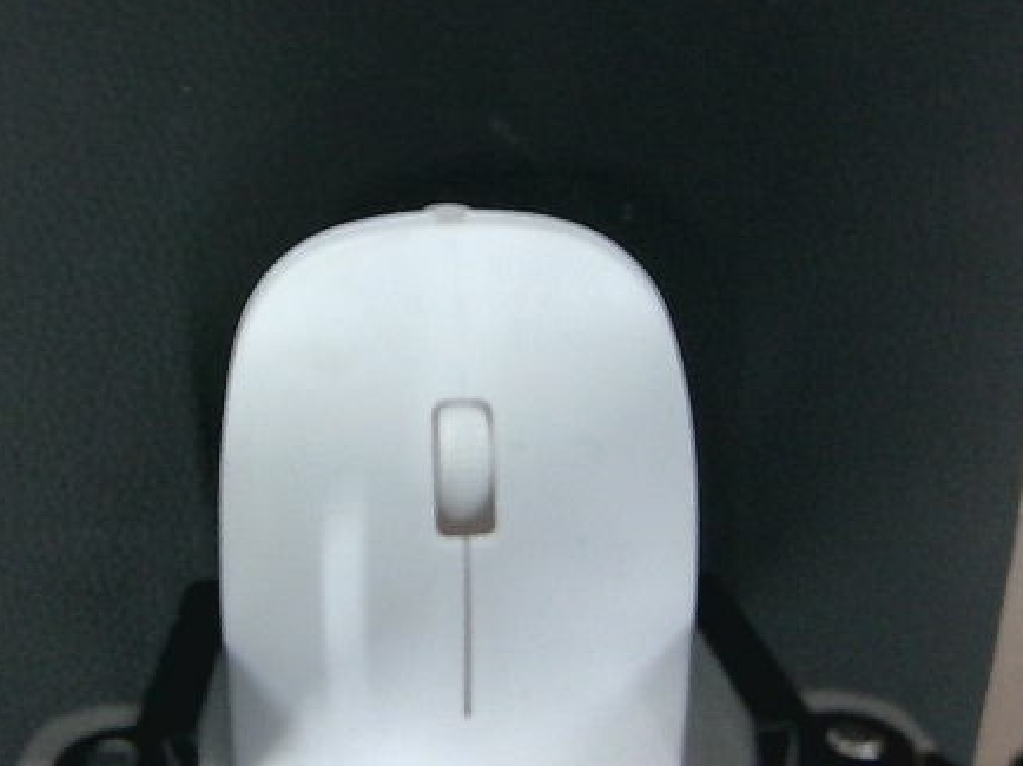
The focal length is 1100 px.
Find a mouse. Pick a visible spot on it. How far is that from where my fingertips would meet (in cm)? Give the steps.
Where the fingertips would meet: at (449, 635), depth ≈ 16.0 cm
Mouse: at (460, 510), depth ≈ 13.6 cm
Forward = object depth − fingertip depth = 13.6 − 16.0 = -2.4 cm
Right of the fingertips ≈ 0.0 cm
Down from the fingertips ≈ -2.4 cm
Total distance = √(forward² + right² + down²) = √((-2.4)² + 0.0² + (-2.4)²) = 3.4 cm
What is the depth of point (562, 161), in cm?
14.6
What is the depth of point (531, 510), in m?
0.136
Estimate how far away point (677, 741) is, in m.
0.139
